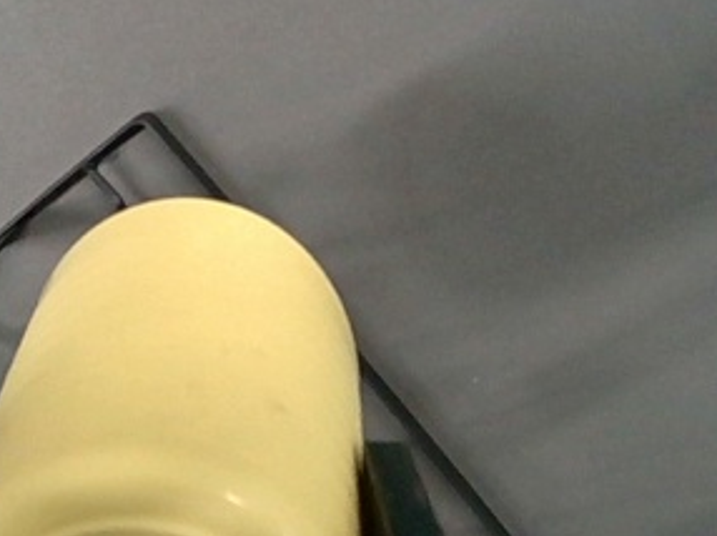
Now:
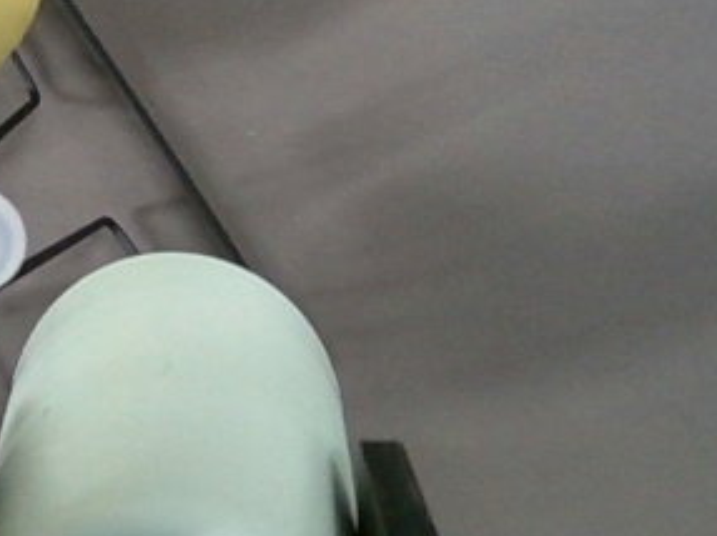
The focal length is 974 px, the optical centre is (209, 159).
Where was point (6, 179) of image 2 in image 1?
hidden
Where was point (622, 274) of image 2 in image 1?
out of view
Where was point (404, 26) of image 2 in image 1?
[619, 275]
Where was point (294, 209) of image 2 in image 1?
[519, 444]
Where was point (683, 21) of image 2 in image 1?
out of view
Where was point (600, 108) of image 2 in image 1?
out of view
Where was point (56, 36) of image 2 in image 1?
hidden
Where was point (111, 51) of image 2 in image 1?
hidden
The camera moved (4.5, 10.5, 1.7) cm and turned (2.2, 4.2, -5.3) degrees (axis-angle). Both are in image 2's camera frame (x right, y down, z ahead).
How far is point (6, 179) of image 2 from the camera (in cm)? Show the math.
Match in image 1: hidden, so can't triangulate
Depth: about 32.4 cm
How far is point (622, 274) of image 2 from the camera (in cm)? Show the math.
Match in image 1: out of view, so can't triangulate
Depth: about 32.4 cm
